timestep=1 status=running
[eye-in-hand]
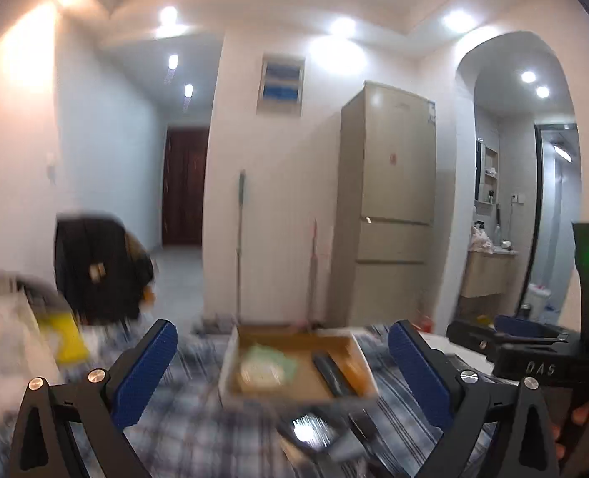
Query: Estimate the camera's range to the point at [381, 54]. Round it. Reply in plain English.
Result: About 6 feet from the camera.
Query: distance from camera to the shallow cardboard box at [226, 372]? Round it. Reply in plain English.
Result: Its depth is about 1 foot.
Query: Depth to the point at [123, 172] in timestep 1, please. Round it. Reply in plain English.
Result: Looks like 8 feet.
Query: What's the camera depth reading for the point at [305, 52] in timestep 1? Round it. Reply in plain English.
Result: Approximately 5 feet.
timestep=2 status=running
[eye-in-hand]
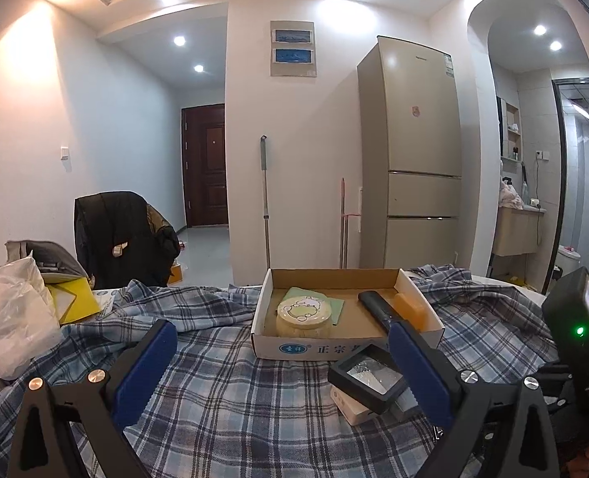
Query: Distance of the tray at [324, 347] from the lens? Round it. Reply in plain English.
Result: About 1 foot from the camera.
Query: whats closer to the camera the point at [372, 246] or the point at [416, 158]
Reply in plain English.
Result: the point at [416, 158]
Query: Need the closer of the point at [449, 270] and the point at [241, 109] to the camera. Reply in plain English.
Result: Closer: the point at [449, 270]
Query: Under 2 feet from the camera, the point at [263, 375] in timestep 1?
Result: yep
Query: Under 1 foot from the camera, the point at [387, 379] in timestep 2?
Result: yep
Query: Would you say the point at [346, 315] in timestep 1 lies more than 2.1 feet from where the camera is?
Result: yep
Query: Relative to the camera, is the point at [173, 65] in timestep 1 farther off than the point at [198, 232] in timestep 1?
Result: nope
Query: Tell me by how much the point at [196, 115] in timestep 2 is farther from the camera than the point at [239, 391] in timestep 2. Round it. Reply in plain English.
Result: About 12 feet further away.
